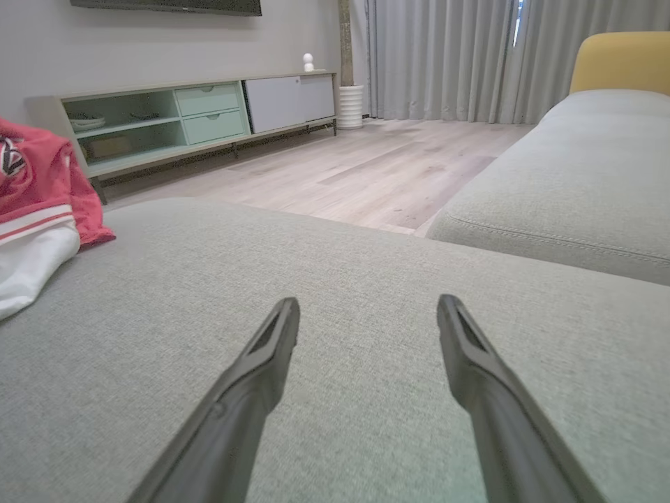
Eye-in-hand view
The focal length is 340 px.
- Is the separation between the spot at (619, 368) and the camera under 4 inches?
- no
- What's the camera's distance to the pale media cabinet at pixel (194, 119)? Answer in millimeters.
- 2052 millimeters
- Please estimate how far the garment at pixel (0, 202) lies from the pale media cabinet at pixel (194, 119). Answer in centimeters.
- 193.4 centimeters
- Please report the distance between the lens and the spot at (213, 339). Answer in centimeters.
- 21.6 centimeters
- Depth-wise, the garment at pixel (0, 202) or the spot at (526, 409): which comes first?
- the spot at (526, 409)
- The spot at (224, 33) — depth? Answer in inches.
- 96.7 inches
